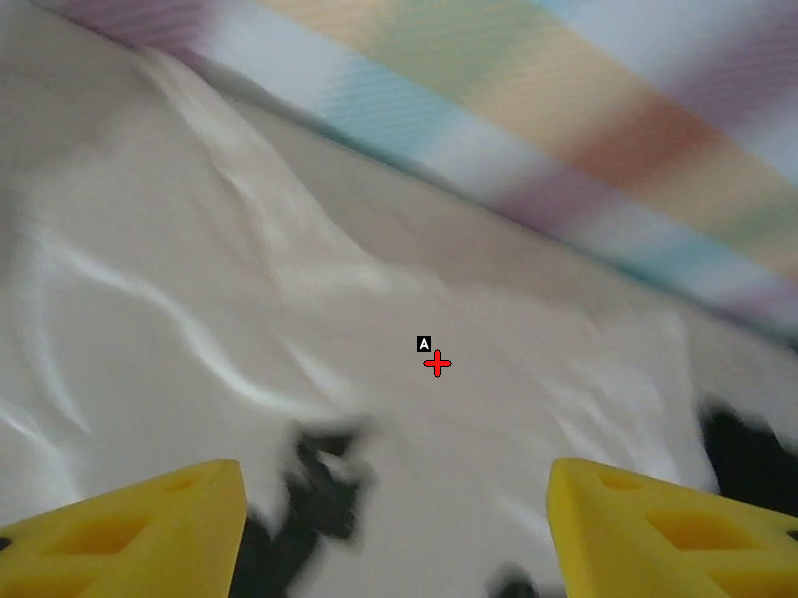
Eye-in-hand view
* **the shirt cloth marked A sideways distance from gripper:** Right by 3 cm
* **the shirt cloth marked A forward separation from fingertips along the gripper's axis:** 24 cm
